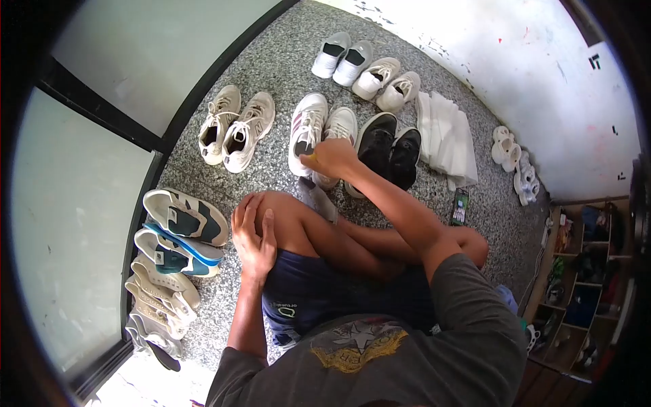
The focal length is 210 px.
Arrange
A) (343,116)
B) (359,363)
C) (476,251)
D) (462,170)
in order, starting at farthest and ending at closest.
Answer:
(462,170) > (343,116) > (476,251) > (359,363)

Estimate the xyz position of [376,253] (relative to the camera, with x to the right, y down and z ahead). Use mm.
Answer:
(126, 127, 537)

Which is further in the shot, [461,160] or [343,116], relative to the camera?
[461,160]

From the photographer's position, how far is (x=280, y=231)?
375mm

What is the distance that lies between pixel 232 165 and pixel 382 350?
539 millimetres

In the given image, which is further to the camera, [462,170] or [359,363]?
[462,170]

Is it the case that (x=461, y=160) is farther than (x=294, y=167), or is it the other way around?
(x=461, y=160)

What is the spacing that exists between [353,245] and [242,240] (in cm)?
29.4

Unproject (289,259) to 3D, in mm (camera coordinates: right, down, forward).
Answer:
(-77, 104, 387)

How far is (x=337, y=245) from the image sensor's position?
490mm

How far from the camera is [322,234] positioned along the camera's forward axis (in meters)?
0.455

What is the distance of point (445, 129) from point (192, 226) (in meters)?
0.904

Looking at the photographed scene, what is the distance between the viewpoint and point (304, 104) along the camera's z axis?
57.9 cm

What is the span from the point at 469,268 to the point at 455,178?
0.562 meters

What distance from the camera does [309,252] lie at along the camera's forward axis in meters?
0.420

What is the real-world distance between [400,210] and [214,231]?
0.475 metres

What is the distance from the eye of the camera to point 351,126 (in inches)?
23.55

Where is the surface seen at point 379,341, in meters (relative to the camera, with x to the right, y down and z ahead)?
(0.081, 0.220, 0.278)

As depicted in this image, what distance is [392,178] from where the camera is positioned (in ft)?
1.816

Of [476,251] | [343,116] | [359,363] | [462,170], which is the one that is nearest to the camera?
[359,363]

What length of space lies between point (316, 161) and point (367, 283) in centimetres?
34.7

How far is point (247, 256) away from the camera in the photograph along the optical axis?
0.349 m

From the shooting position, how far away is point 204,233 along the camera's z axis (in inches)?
19.60
